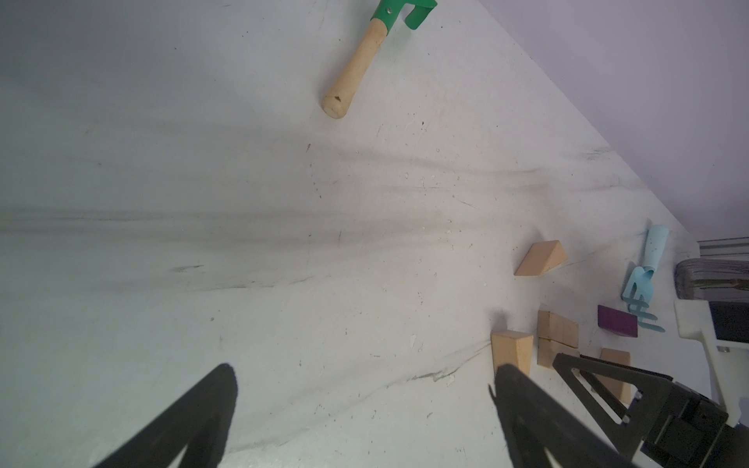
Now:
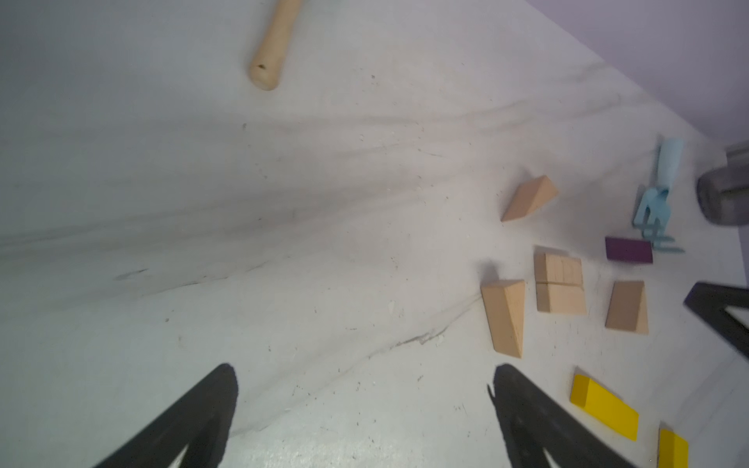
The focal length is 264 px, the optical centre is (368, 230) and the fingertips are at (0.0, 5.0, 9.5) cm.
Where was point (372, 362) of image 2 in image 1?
[389, 392]
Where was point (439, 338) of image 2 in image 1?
[450, 378]
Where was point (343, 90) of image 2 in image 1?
[397, 130]
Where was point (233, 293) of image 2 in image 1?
[275, 302]
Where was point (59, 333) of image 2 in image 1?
[108, 315]
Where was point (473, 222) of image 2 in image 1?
[491, 271]
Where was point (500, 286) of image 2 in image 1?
[510, 336]
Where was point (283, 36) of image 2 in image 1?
[359, 75]
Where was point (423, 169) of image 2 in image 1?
[454, 214]
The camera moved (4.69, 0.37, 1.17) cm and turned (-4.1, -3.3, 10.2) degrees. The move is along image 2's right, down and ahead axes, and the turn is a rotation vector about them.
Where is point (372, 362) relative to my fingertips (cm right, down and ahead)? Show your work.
In image 1: (389, 392)
Lens distortion: small
With the camera's turn undone = (389, 392) rotated by (4.1, 3.3, -10.2) degrees = (429, 361)
Shift in x = 429 - 372 = 57 px
Pixels from centre = 429 - 368 = 61 px
Depth = (focal length * move right - pixels from centre * move ahead) / shift = (264 * 4.69 - 61 * 1.17) / 57 = (1238.16 - 71.37) / 57 = 1166.79 / 57 = 20.5 cm
Right of the camera ~ 0.3 cm
Down from the camera ~ 9.6 cm
From the fingertips = (right, down, depth) - fingertips = (0.3, 9.6, 20.5) - (0.0, 5.0, 9.5) = (0.3, 4.6, 11.0) cm
Between the fingers? no
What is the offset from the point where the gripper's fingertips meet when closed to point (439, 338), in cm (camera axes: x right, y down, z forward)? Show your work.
In image 1: (450, 378)
Lens distortion: small
With the camera's turn undone = (450, 378) rotated by (4.1, 3.3, -10.2) degrees = (487, 339)
Shift in x = 487 - 439 = 48 px
Pixels from centre = 487 - 368 = 119 px
Depth = (focal length * move right - pixels from centre * move ahead) / shift = (264 * 4.69 - 119 * 1.17) / 48 = (1238.16 - 139.23) / 48 = 1098.93 / 48 = 22.9 cm
Right of the camera ~ 6.2 cm
Down from the camera ~ 8.8 cm
From the fingertips = (right, down, depth) - fingertips = (6.2, 8.8, 22.9) - (0.0, 5.0, 9.5) = (6.2, 3.8, 13.4) cm
Between the fingers? no
